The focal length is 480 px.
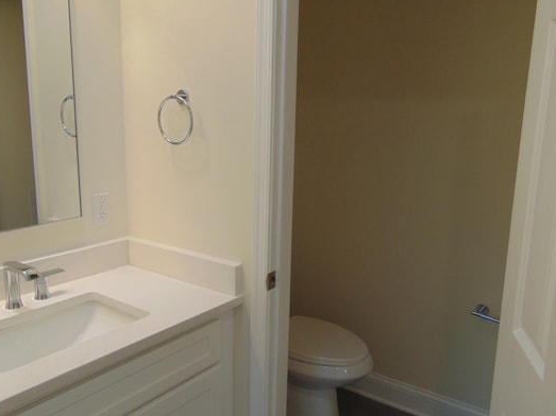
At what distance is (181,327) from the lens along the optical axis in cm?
125

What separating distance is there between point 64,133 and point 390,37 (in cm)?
143

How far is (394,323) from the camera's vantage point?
2.32 m

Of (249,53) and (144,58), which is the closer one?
(249,53)

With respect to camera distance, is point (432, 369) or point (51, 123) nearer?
point (51, 123)

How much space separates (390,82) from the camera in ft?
7.10

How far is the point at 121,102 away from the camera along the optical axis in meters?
1.67

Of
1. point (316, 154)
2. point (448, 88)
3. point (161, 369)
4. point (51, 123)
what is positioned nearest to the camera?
point (161, 369)

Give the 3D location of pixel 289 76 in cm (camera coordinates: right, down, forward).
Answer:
(3, -36, 132)

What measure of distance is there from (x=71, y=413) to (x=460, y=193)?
5.50ft

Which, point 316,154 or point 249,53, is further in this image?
point 316,154

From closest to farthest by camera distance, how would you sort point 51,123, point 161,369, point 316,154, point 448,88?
point 161,369 → point 51,123 → point 448,88 → point 316,154

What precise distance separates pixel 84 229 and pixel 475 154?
1.55m

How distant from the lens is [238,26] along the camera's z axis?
4.38 feet

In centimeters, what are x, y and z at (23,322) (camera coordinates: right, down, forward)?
(-70, 32, 129)

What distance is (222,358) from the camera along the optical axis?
144 cm

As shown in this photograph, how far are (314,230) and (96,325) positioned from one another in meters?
1.31

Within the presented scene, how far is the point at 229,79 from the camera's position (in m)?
1.38

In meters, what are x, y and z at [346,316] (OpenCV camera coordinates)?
(0.35, 0.56, 2.46)

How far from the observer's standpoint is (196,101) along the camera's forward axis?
4.78ft

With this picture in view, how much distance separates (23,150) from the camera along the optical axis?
1.47 metres

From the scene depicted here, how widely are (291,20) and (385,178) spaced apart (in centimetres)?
111

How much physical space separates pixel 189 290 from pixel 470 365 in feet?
4.51
